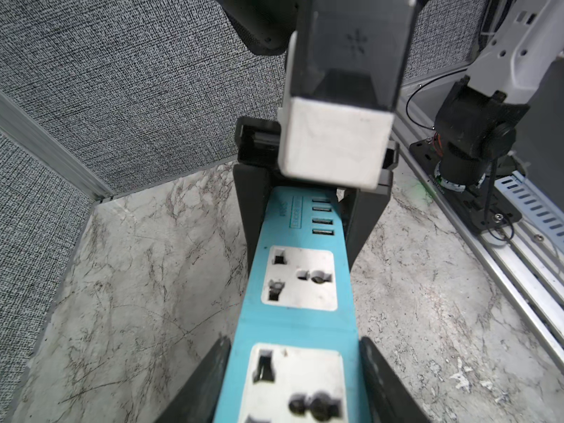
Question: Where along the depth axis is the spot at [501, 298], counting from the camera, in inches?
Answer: roughly 11.2 in

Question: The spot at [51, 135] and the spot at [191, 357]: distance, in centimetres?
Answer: roughly 54.5 cm

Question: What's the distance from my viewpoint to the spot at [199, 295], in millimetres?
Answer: roughly 377 mm

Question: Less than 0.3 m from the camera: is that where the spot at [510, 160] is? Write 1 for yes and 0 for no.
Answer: 0

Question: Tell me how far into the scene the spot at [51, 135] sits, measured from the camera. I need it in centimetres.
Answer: roughly 52.7 cm

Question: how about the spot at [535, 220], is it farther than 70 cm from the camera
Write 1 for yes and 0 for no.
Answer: 0

